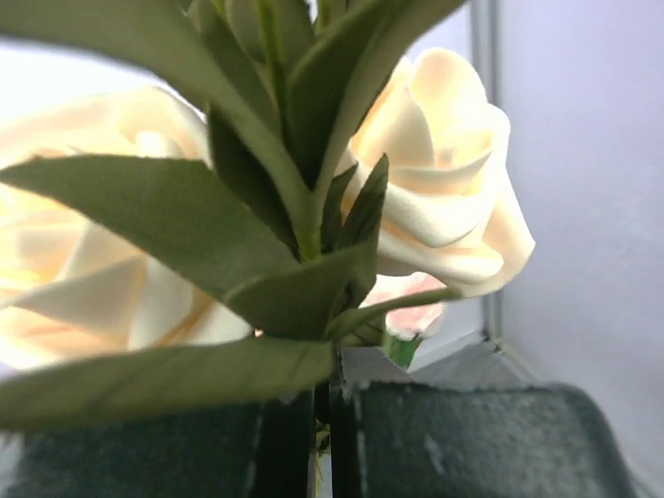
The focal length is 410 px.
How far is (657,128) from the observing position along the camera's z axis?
14.05 inches

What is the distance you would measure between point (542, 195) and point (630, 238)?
122 millimetres

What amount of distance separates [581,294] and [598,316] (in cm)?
3.3

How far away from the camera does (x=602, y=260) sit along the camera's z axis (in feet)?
1.520

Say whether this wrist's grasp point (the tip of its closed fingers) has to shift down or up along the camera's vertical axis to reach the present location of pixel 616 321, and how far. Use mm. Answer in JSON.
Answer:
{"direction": "down", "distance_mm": 63}

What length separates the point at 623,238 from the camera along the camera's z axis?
427 millimetres

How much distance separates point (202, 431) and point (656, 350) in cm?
55.2

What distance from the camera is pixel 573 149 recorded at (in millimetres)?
449

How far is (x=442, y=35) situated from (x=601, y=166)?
239 millimetres

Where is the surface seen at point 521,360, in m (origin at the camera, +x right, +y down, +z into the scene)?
(0.326, 0.189, 0.687)

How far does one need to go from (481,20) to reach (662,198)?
281mm

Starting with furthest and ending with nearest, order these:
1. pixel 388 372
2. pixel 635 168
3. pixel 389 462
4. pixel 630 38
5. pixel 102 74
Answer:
pixel 102 74, pixel 635 168, pixel 630 38, pixel 388 372, pixel 389 462

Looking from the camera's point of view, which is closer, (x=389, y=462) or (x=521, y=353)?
(x=389, y=462)

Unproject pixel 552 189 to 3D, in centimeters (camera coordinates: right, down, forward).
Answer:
(27.5, -7.5, 49.7)

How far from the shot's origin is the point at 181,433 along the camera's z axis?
0.031 m

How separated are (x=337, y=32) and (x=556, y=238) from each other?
21.29 inches

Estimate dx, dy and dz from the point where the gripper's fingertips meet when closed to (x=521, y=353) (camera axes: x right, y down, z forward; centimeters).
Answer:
(33.1, 15.7, 54.3)

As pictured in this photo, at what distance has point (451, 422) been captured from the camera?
0.032 metres

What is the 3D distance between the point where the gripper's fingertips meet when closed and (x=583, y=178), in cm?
42.6

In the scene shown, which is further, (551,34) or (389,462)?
(551,34)

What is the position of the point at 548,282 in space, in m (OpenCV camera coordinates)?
(0.306, 0.046, 0.566)

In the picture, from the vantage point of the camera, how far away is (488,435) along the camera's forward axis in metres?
0.031

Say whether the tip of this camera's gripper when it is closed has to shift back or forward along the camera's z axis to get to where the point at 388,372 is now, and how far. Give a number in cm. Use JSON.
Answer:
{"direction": "back", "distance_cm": 6.8}

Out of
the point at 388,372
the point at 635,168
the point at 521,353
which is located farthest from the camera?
the point at 521,353

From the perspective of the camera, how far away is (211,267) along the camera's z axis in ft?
0.223

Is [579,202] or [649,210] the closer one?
[649,210]

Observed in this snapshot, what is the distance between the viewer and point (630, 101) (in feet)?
1.215
